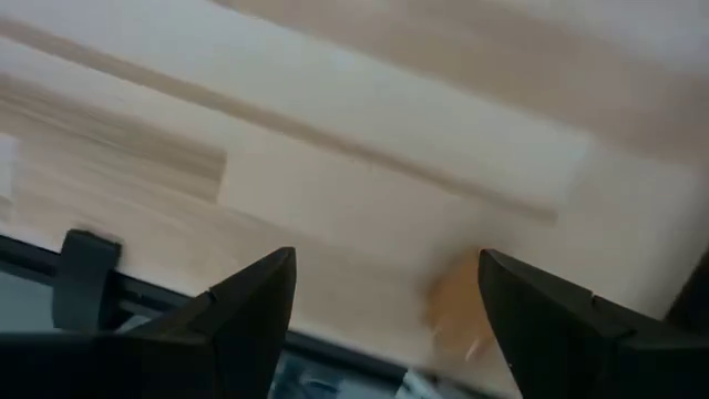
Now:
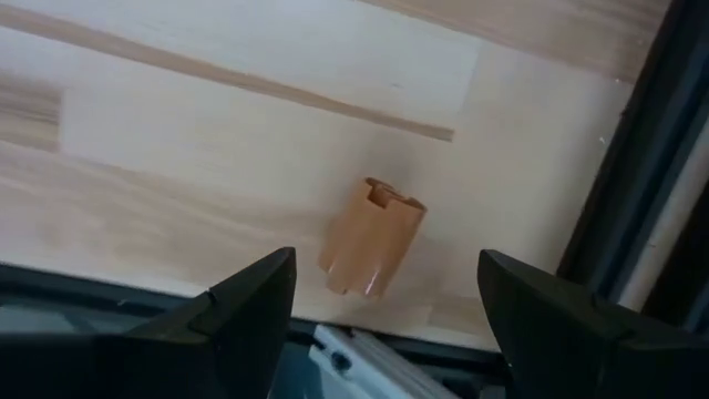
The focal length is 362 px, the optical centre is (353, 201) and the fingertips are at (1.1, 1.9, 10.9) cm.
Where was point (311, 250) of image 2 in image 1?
[414, 307]
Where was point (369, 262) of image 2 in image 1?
[471, 330]
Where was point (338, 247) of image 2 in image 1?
[443, 311]
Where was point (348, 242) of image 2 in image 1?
[455, 309]
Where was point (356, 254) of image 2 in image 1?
[462, 321]
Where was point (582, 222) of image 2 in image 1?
[681, 297]
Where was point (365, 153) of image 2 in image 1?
[471, 227]
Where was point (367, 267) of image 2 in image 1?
[471, 334]
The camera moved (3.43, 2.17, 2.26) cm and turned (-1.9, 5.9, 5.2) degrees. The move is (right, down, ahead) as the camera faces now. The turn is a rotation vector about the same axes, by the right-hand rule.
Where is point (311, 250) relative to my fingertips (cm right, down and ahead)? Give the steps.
In image 1: (414, 307)
Lens distortion: small
With the camera's turn undone = (414, 307) rotated by (1.9, -5.9, -5.2) degrees = (384, 289)
Disparity in x = 384 - 311 = 73 px
Pixels from centre = 384 - 353 = 31 px
Depth = (focal length * move right - pixels from centre * move ahead) / disparity = (362 * 3.43 - 31 * 2.26) / 73 = (1241.66 - 70.06) / 73 = 1171.6 / 73 = 16.0 cm
Right of the camera = (x - centre x) * depth / focal length = (311 - 353) * 16.0 / 362 = -1.9 cm
Down from the camera = (y - centre y) * depth / focal length = (250 - 201) * 16.0 / 362 = 2.2 cm
Offset = (right, down, depth) - fingertips = (-1.9, 2.2, 16.0) - (1.1, 1.9, 10.9) = (-3.0, 0.3, 5.1) cm
Between the fingers? no
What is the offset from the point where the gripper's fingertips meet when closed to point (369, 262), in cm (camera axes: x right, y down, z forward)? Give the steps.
In image 1: (471, 330)
Lens distortion: small
With the camera's turn undone = (471, 330) rotated by (1.9, -5.9, -5.2) degrees = (440, 304)
Disparity in x = 440 - 369 = 71 px
Pixels from centre = 440 - 353 = 87 px
Depth = (focal length * move right - pixels from centre * move ahead) / disparity = (362 * 3.43 - 87 * 2.26) / 71 = (1241.66 - 196.62) / 71 = 1045.04 / 71 = 14.7 cm
Right of the camera = (x - centre x) * depth / focal length = (369 - 353) * 14.7 / 362 = 0.6 cm
Down from the camera = (y - centre y) * depth / focal length = (262 - 201) * 14.7 / 362 = 2.5 cm
Offset = (right, down, depth) - fingertips = (0.6, 2.5, 14.7) - (1.1, 1.9, 10.9) = (-0.5, 0.6, 3.8) cm
Between the fingers? no
